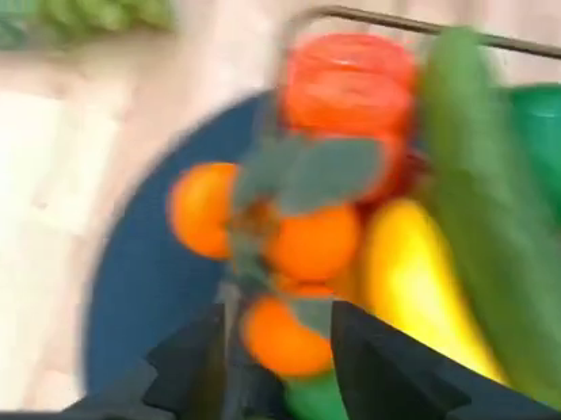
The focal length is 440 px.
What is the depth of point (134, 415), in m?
0.054
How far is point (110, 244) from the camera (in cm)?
30.6
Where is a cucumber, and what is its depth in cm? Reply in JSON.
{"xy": [523, 285], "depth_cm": 15.7}
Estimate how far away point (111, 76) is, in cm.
33.8
